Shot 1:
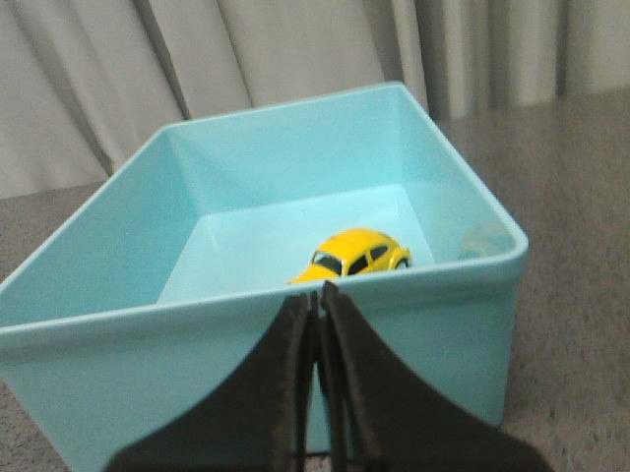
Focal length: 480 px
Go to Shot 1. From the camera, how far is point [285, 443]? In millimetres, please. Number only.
61
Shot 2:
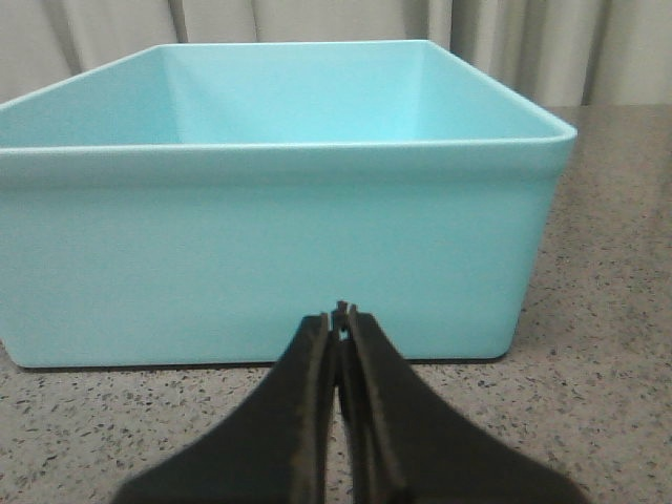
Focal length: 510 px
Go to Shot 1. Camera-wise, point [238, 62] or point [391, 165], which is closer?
point [391, 165]
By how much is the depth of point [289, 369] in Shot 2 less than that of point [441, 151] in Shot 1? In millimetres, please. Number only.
218
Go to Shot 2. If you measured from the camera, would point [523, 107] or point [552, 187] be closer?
point [552, 187]
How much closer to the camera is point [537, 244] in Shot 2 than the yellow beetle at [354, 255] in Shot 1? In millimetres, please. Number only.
129
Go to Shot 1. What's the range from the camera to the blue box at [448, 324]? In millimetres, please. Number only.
200
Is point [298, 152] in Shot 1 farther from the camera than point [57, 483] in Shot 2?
yes
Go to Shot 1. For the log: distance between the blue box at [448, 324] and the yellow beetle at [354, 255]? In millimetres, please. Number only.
132
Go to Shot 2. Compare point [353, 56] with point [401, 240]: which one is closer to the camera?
point [401, 240]
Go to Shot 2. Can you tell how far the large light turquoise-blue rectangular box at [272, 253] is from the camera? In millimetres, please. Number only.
195
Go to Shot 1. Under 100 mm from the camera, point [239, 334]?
no
